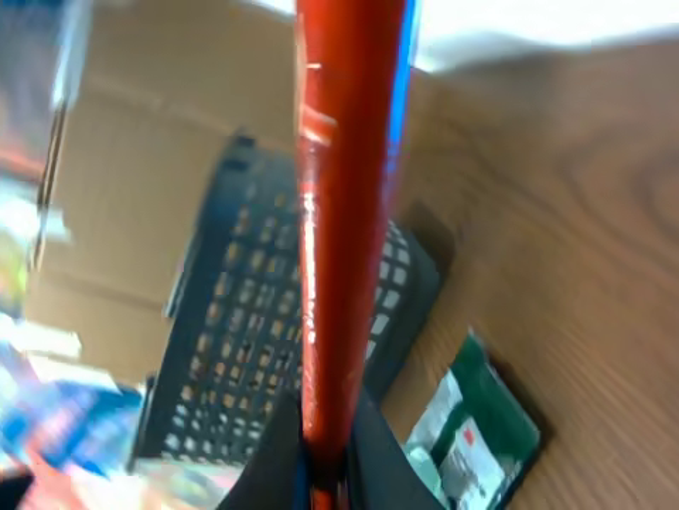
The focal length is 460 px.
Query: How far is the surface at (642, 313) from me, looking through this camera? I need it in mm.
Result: approx. 277 mm
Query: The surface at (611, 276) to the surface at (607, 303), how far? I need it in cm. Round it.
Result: approx. 2 cm
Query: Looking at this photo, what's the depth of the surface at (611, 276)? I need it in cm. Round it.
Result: approx. 31 cm
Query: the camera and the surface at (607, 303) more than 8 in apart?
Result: yes
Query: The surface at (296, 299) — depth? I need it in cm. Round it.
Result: approx. 49 cm
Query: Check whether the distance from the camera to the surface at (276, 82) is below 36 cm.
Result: no
